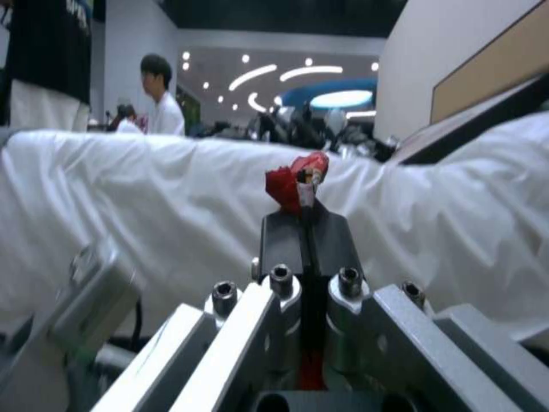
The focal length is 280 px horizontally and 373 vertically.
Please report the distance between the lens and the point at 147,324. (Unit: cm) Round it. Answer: 36 centimeters
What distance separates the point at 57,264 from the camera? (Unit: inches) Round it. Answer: 14 inches
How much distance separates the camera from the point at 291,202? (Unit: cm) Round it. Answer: 13 centimeters
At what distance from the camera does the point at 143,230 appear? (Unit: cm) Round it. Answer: 33 centimeters
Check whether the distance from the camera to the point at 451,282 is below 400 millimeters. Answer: yes
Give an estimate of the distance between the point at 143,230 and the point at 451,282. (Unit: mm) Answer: 358 millimeters
